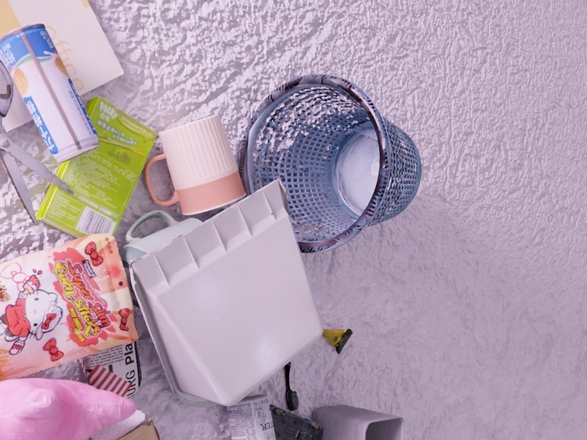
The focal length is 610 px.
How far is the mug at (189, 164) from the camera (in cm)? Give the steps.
Edges: (146, 184), (233, 155)
True size: about 11.4 cm
Size in the image = sqrt((233 - 146)^2 + (184 - 155)^2) = 92 px
Distance from the camera = focal length * true size / size in the image = 610 * 11.4 / 92 = 75.6 cm
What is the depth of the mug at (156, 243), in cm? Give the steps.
Edges: (125, 266), (199, 220)
True size: about 10.5 cm
Size in the image = sqrt((199 - 125)^2 + (266 - 220)^2) = 87 px
Distance from the camera = focal length * true size / size in the image = 610 * 10.5 / 87 = 73.6 cm
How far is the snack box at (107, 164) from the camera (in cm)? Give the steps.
Edges: (126, 113), (69, 235)
True size: about 15.4 cm
Size in the image = sqrt((126 - 69)^2 + (235 - 113)^2) = 135 px
Distance from the camera = focal length * true size / size in the image = 610 * 15.4 / 135 = 69.6 cm
